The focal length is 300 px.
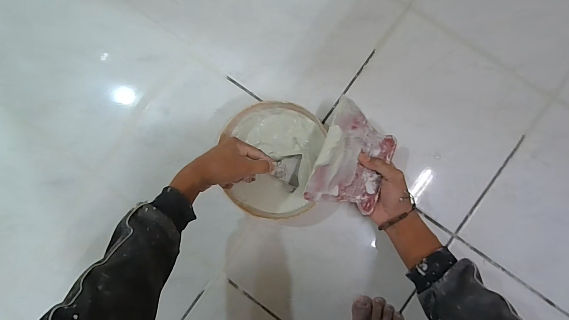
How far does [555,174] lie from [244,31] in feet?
1.991

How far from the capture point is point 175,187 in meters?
0.389

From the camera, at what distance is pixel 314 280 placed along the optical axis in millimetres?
529

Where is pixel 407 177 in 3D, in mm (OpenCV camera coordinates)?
(220, 31, 527)

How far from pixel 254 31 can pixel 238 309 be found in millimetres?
519

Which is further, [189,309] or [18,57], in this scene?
[18,57]

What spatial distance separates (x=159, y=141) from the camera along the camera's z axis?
561mm

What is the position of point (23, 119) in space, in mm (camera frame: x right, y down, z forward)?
(-535, -84, 604)

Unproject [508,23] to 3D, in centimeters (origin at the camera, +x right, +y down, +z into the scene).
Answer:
(40.3, -24.7, 53.3)

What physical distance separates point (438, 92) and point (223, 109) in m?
0.396

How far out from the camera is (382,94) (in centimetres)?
54.4

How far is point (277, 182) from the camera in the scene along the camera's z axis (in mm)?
524

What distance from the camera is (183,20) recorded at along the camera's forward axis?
0.582 m

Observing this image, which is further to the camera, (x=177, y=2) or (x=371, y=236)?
(x=177, y=2)

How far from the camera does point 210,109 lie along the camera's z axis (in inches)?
21.98

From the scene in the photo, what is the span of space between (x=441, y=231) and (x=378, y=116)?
0.752 ft

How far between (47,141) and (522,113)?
0.898 m

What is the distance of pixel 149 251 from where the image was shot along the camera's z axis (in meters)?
0.347

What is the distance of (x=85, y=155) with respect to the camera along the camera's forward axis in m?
0.582

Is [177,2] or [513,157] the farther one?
[177,2]

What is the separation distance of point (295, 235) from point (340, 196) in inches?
5.15
